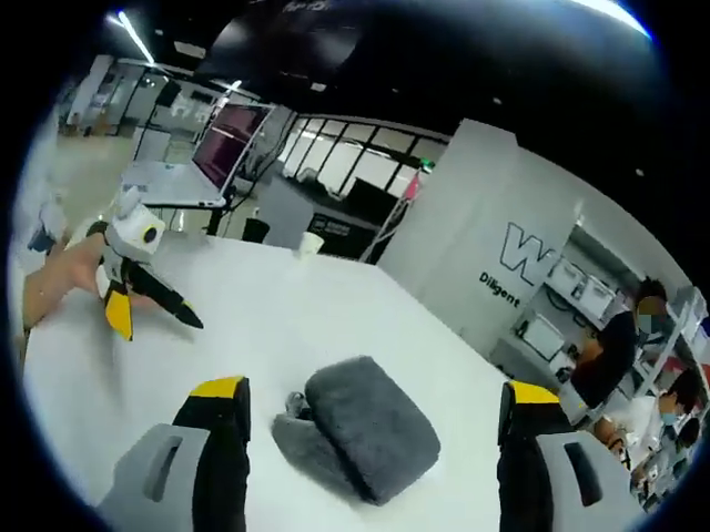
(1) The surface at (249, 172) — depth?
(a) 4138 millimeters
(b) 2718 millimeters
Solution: a
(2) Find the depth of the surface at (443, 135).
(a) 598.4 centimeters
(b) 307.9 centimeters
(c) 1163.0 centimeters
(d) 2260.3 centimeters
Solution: b
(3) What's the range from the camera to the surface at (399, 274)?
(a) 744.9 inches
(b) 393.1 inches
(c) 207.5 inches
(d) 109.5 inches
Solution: d
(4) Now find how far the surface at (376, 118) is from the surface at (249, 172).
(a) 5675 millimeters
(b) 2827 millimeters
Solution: b
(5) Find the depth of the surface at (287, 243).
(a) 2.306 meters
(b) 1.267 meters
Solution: a
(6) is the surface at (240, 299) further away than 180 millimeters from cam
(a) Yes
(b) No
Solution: a
